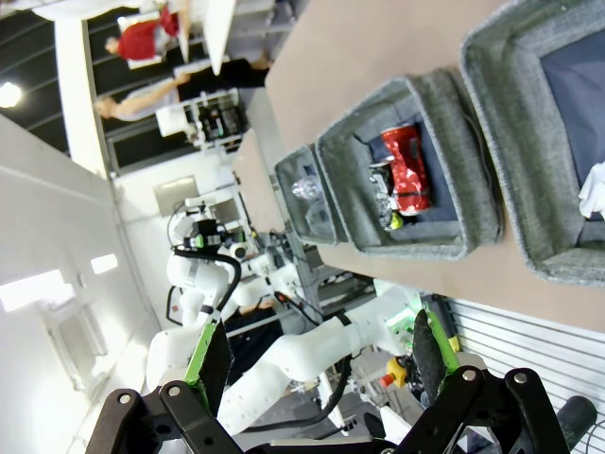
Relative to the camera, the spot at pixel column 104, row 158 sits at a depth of 5.17 m.
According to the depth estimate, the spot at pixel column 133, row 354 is 3.77 m from the camera.
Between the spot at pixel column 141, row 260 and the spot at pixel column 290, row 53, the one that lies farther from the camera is the spot at pixel column 141, row 260.
